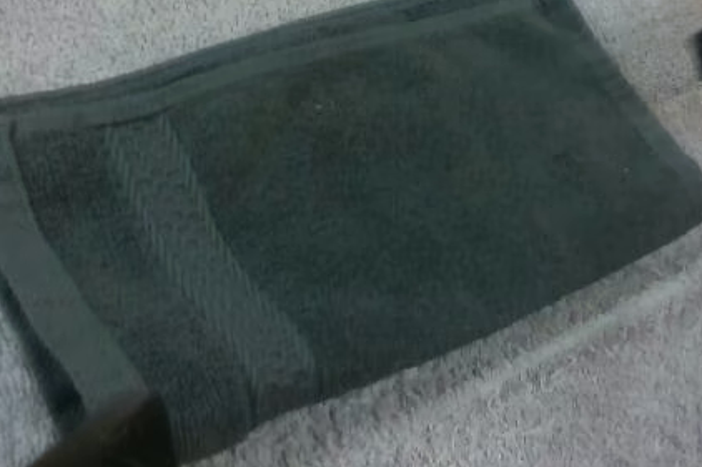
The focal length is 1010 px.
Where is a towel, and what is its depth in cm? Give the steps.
Position in the image: (338, 200)
Edge pixels: (263, 31), (409, 368)
Size in pixels = sqrt((409 - 263)^2 + (368 - 31)^2) = 367 px
True size ≈ 14.8 cm
Depth = focal length * true size / size in pixels = 1010 * 14.8 / 367 = 40.7 cm
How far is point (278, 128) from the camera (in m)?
0.386
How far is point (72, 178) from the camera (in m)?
0.347
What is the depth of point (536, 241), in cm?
41.4
